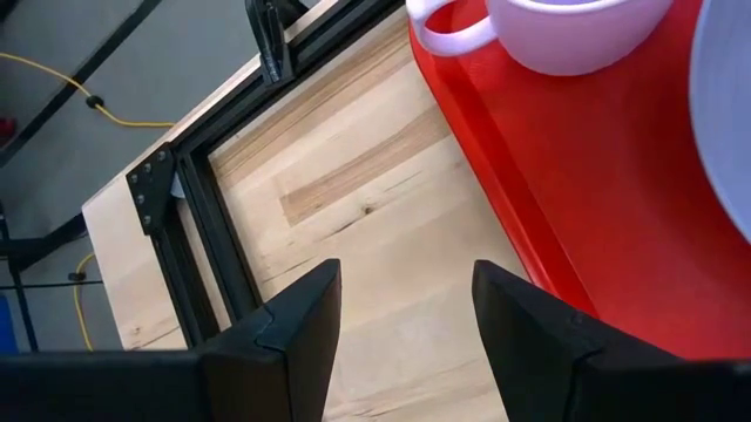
The side of the gripper that the pale pink cup is on is the right.
The distance from the camera to the pale pink cup is 15.7 cm.
In the gripper's frame, the pale pink cup sits relative to its pointing line, up or down, at 7.1 cm up.
